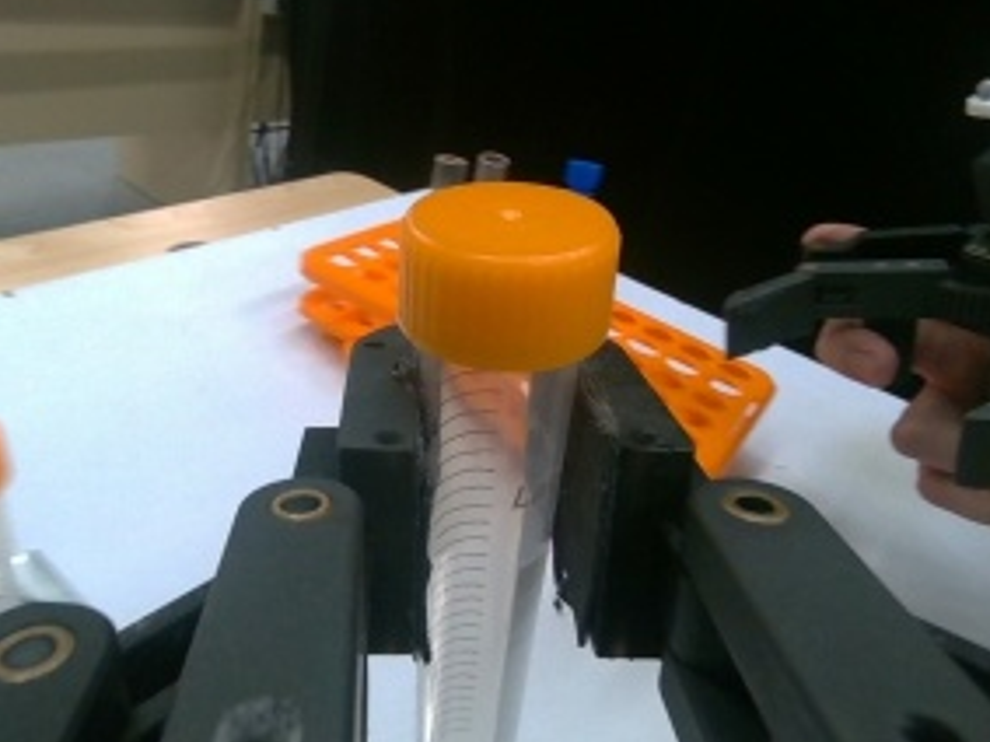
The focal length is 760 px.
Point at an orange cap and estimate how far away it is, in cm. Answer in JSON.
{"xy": [508, 243], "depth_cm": 7.1}
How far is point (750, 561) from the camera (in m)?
0.062
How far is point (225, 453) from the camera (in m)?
0.345
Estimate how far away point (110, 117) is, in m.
1.656
